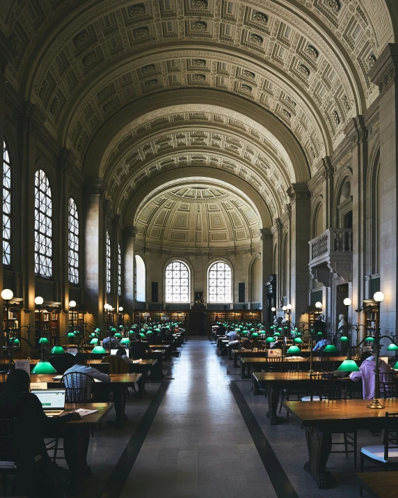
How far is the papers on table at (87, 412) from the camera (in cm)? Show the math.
Opposite edges: (74, 411), (97, 411)
Actual size ≈ 30.3 cm
Size in pixels = 97 - 74 = 23 px
Focal length ≈ 510 px
Depth = focal length · actual size / size in pixels = 510 · 30.3 / 23 = 671.9 cm
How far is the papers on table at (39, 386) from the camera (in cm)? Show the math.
Opposite edges: (30, 386), (47, 386)
Actual size ≈ 28.7 cm
Size in pixels = 47 - 30 = 17 px
Depth = focal length · actual size / size in pixels = 510 · 28.7 / 17 = 861.0 cm
